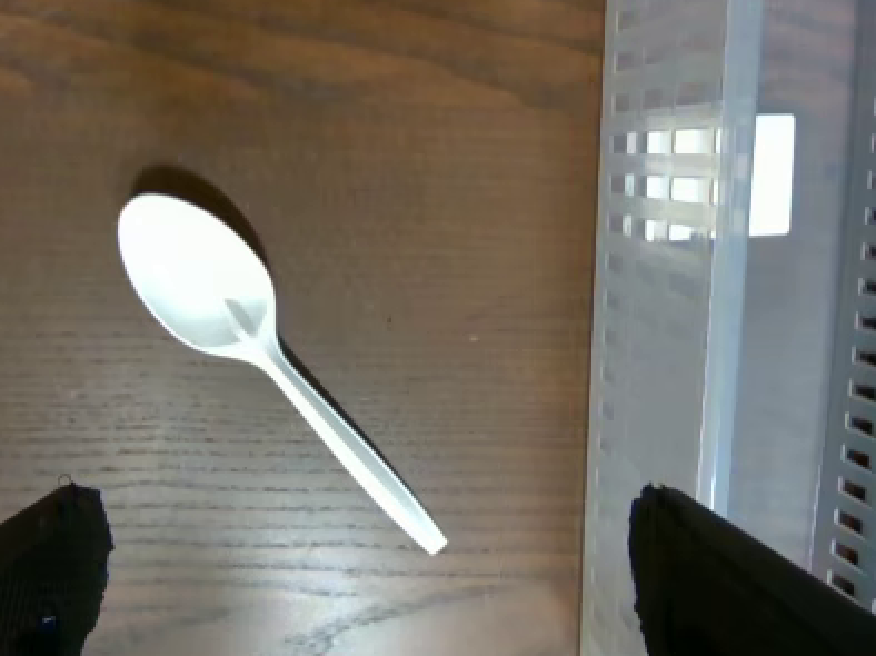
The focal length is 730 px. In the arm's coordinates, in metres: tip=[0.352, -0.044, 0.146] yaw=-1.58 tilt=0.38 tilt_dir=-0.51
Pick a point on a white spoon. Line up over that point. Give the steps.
White spoon: at (270, 359)
Spot straight below the gripper: (271, 316)
Offset right in the picture ~ 0.000 m
Offset up in the picture ~ -0.016 m
Picture right, in the arm's axes = (cos(yaw), sin(yaw)) = (cos(-1.58), sin(-1.58)) = (-0.009, -1.000)
Picture up, in the arm's axes = (-sin(yaw), cos(yaw)) = (1.000, -0.009)
Move = offset right * picture right + offset up * picture up = 0.000 * (-0.009, -1.000) + (-0.016) * (1.000, -0.009) = (-0.016, 0.000) m
New position = tip + move = (0.352, -0.044) + (-0.016, 0.000) = (0.336, -0.044) m
Distance to move = sqrt((-0.016)**2 + 0.000**2) = 0.016 m
Lined up before moving (within 0.02 m)? 0.016 < 0.02, so yes
